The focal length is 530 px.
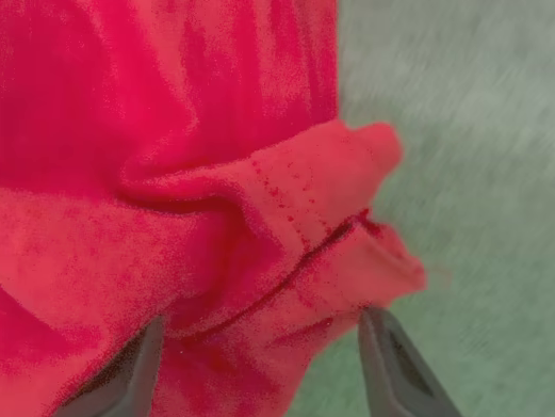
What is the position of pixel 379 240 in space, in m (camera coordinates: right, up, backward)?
(0.022, -0.007, -0.113)

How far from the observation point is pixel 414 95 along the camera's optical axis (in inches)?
4.63

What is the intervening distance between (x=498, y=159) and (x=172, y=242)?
72 millimetres

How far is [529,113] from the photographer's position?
0.114 m

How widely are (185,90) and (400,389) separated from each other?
73 mm

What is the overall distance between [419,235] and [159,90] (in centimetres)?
6.6

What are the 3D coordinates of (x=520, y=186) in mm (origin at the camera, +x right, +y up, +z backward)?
(52, 5, -116)

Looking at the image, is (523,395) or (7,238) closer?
(7,238)

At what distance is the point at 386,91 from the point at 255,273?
0.164ft

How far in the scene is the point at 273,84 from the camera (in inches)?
4.47

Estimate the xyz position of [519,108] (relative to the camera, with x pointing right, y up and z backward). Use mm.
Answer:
(51, 21, -115)

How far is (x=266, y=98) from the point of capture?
0.372ft

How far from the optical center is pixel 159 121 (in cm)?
11.4

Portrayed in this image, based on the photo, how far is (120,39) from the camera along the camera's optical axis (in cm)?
11.4

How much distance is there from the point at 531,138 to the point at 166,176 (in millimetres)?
78

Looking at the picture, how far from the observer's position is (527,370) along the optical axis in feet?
0.390

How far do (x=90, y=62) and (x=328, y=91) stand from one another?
0.174ft

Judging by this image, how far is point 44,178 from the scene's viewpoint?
0.104 m

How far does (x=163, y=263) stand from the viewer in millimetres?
98
